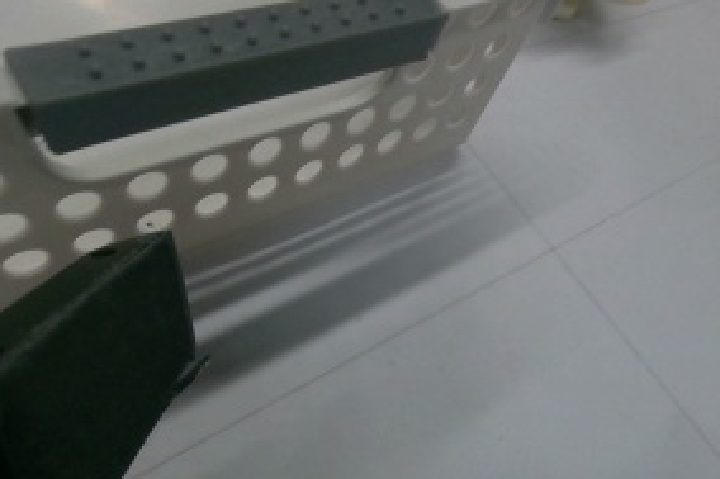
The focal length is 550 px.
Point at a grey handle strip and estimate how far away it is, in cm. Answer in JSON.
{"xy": [226, 62], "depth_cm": 9.1}
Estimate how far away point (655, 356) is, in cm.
19.3
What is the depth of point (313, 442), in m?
0.147
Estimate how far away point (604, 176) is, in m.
0.229
